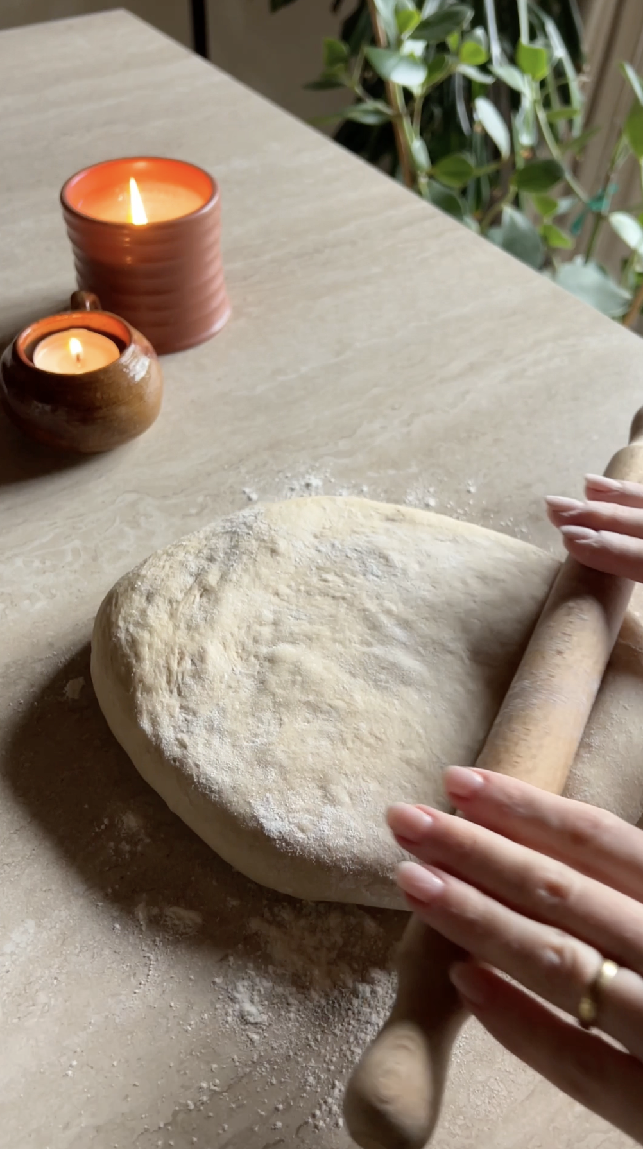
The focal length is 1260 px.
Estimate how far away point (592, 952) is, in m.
0.385
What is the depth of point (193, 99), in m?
0.818
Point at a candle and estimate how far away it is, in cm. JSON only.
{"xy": [151, 246], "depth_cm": 58.7}
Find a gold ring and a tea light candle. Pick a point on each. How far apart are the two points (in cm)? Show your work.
Gold ring: pixel (596, 994), depth ≈ 38.0 cm
Tea light candle: pixel (75, 352), depth ≈ 56.3 cm
Difference across the image ≈ 29.7 cm
Depth difference = 56.3 − 38.0 = 18.3 cm
Straight-line distance = √(difference across the image² + depth difference²) = √(29.7² + 18.3²) = 34.9 cm
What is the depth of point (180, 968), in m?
0.433
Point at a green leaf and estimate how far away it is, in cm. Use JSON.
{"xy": [593, 286], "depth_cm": 83.7}
